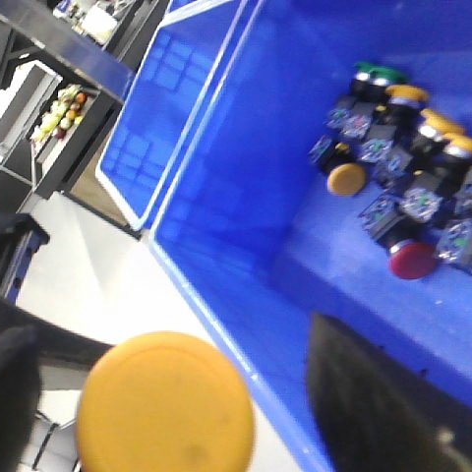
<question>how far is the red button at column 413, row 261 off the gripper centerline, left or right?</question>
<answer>Right 20.8 centimetres.</answer>
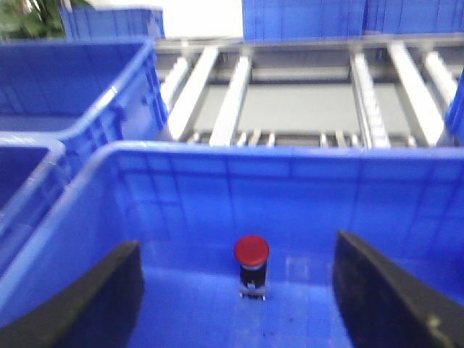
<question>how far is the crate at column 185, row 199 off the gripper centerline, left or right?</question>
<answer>Left 5.4 centimetres.</answer>
